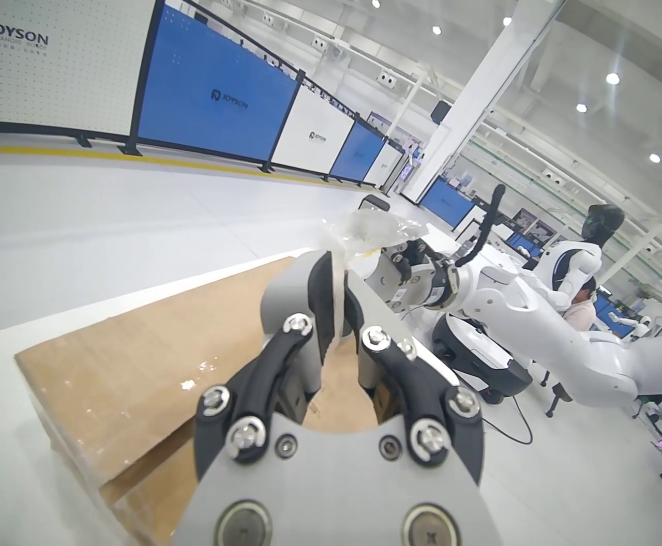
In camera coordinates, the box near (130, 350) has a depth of 18 cm.
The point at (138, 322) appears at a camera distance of 20 cm.
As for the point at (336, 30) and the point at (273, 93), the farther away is the point at (336, 30).
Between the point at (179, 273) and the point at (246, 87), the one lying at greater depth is the point at (246, 87).
